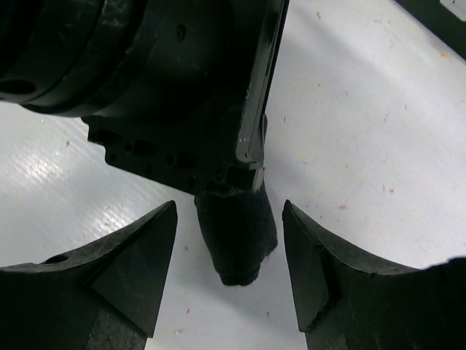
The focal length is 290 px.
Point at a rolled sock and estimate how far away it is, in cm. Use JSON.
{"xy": [234, 243], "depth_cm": 16.1}
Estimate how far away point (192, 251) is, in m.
0.199
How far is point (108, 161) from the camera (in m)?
0.121
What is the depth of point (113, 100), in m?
0.069
